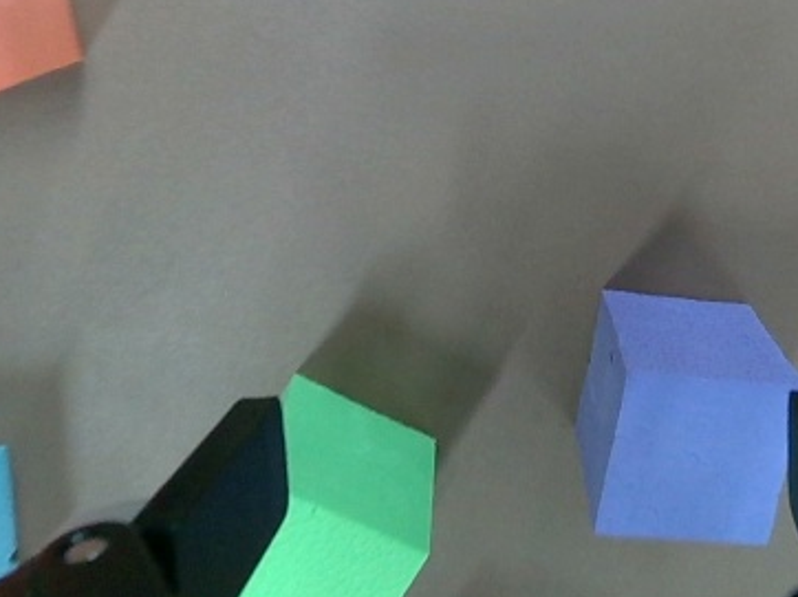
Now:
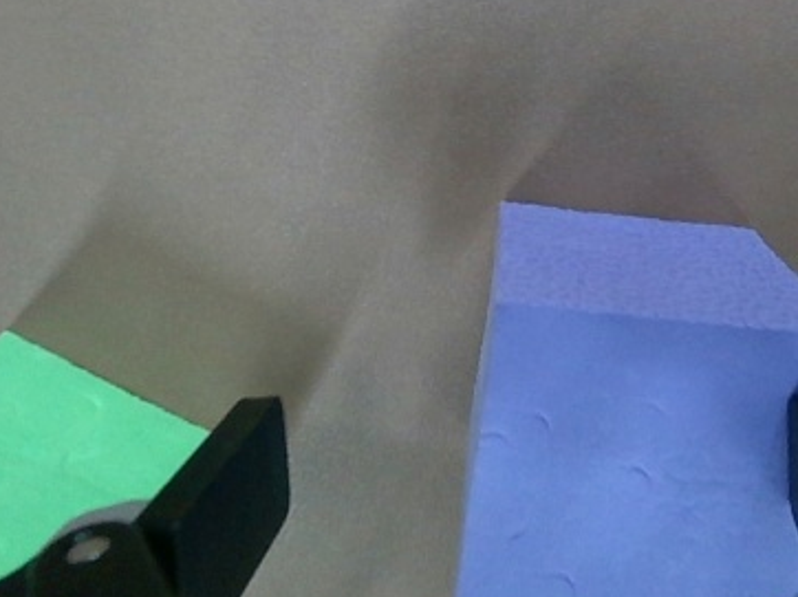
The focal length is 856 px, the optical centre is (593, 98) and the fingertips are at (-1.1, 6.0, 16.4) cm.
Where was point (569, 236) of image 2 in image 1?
[647, 317]
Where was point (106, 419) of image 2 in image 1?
[366, 427]
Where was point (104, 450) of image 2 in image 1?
[372, 446]
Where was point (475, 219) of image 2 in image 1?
[584, 297]
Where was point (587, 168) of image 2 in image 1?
[652, 268]
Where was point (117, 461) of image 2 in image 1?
[382, 452]
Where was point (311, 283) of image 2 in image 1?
[485, 337]
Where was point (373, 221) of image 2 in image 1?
[523, 299]
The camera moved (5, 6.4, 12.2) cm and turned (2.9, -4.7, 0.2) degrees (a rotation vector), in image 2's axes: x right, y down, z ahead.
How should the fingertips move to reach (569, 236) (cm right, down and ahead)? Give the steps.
Match in image 1: (647, 317)
Lens distortion: small
With the camera's turn undone = (647, 317) rotated by (-2.9, 4.7, -0.2) degrees = (720, 366)
Shift in x = 720 − 569 = 151 px
Pixels from centre = 720 − 593 = 127 px
Depth = (focal length × move right − pixels from centre × move ahead) / shift = (856 × 5 − 127 × 12.2) / 151 = (4280 − 1549.4) / 151 = 2730.6 / 151 = 18.1 cm
Right of the camera = (x − centre x) × depth / focal length = (569 − 593) × 18.1 / 856 = -0.5 cm
Down from the camera = (y − centre y) × depth / focal length = (236 − 98) × 18.1 / 856 = 2.9 cm
From the fingertips = (right, down, depth) − fingertips = (-0.5, 2.9, 18.1) − (-1.1, 6.0, 16.4) = (0.6, -3.1, 1.7) cm
Would the fingertips close on that exact spot? no
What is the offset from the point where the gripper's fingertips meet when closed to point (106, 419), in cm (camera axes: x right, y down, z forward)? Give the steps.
Match in image 1: (366, 427)
Lens distortion: small
With the camera's turn undone = (366, 427) rotated by (-2.9, 4.7, -0.2) degrees = (437, 472)
Shift in x = 437 − 106 = 331 px
Pixels from centre = 437 − 593 = -156 px
Depth = (focal length × move right − pixels from centre × move ahead) / shift = (856 × 5 − (-156) × 12.2) / 331 = (4280 − (-1903.2)) / 331 = 6183.2 / 331 = 18.7 cm
Right of the camera ≈ -10.8 cm
Down from the camera ≈ 7.1 cm
From the fingertips = (right, down, depth) − fingertips = (-10.8, 7.1, 18.7) − (-1.1, 6.0, 16.4) = (-9.7, 1.1, 2.3) cm
Would the fingertips close on that exact spot? no
